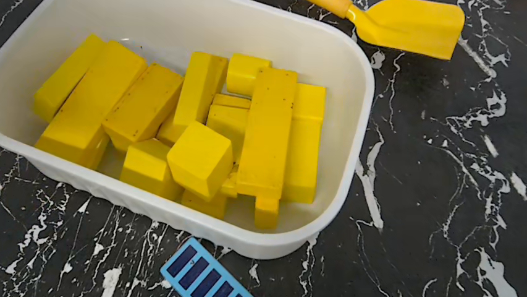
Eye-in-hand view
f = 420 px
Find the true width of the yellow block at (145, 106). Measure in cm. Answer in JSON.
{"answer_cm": 3.2}
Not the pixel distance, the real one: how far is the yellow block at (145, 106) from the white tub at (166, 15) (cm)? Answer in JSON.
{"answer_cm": 9.3}
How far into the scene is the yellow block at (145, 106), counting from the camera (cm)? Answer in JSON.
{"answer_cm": 28.8}
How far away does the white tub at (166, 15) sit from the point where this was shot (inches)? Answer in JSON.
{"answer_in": 13.5}
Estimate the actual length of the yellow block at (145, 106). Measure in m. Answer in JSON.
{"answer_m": 0.063}
